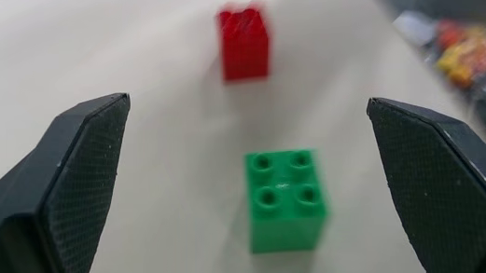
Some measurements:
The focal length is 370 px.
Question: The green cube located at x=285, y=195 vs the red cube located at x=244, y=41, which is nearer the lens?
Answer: the green cube

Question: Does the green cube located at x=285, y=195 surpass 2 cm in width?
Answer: yes

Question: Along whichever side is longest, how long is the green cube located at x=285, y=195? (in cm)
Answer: 4.5 cm

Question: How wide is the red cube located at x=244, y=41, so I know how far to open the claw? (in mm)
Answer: 31 mm

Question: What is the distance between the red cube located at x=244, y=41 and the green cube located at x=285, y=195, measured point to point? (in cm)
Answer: 10.7 cm

